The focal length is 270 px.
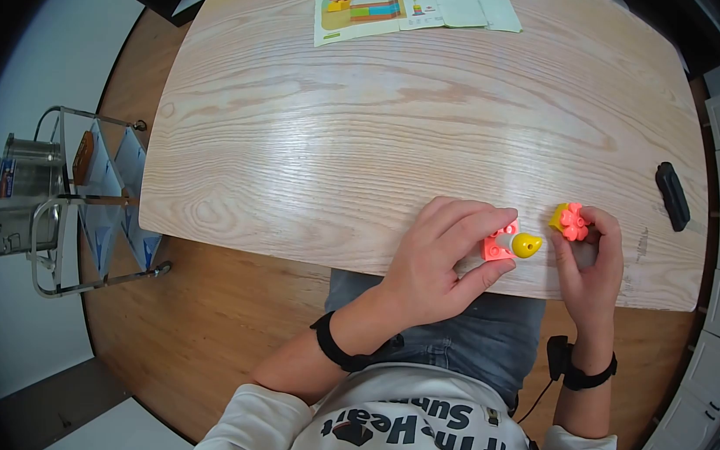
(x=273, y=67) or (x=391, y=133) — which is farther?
(x=273, y=67)

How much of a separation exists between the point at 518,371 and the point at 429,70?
0.489 m

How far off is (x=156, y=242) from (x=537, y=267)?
4.879ft

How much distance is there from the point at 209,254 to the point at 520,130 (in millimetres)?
1343

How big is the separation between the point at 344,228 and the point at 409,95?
17.4 cm

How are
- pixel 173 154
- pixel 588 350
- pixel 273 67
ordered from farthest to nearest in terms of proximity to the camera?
pixel 173 154 → pixel 273 67 → pixel 588 350

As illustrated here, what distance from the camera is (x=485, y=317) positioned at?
408 millimetres

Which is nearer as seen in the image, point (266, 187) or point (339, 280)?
point (266, 187)

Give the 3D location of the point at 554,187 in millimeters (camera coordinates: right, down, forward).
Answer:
(223, -49, 251)

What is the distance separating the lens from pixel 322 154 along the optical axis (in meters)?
0.310

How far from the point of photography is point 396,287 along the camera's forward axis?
0.237 meters

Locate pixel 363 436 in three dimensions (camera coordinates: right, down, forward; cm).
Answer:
(0.0, 20.6, 20.4)

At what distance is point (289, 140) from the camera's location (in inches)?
12.54

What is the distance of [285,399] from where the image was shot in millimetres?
249

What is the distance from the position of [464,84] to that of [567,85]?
0.152 metres

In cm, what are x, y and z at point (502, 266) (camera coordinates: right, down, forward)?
(11.8, 3.3, 20.0)

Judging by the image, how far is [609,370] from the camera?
0.185 m

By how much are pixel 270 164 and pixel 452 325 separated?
376mm

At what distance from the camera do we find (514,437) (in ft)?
0.643

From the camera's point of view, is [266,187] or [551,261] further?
[266,187]

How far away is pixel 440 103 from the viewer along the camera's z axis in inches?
11.01

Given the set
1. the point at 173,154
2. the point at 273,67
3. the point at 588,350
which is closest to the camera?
the point at 588,350

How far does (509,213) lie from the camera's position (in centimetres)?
18.8
